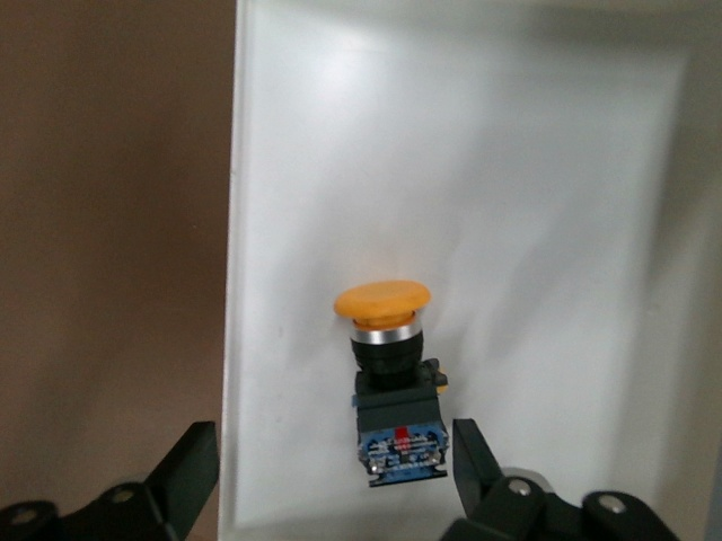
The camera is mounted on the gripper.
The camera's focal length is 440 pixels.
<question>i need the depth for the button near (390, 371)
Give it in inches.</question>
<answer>7.4 inches.</answer>
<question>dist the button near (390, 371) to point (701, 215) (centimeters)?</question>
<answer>16.1 centimeters.</answer>
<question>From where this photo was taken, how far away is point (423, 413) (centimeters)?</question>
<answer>18.3 centimeters.</answer>
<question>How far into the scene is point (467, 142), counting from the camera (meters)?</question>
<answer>0.205 meters.</answer>
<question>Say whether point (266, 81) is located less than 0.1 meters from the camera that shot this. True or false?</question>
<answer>False.</answer>
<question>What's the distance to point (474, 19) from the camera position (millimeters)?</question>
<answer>197 millimeters.</answer>
